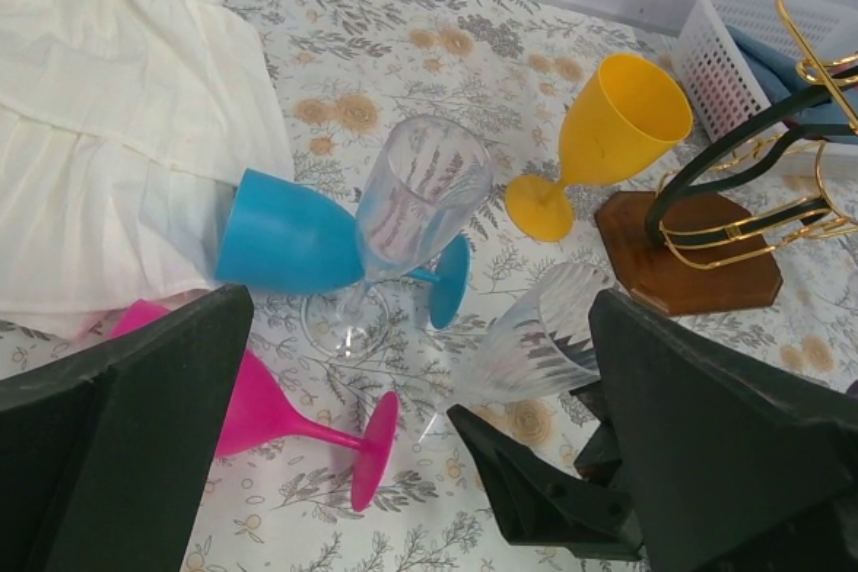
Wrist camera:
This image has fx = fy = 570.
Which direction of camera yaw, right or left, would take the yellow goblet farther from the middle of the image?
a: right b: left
b: left
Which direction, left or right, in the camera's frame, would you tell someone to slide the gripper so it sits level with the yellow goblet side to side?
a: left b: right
b: right
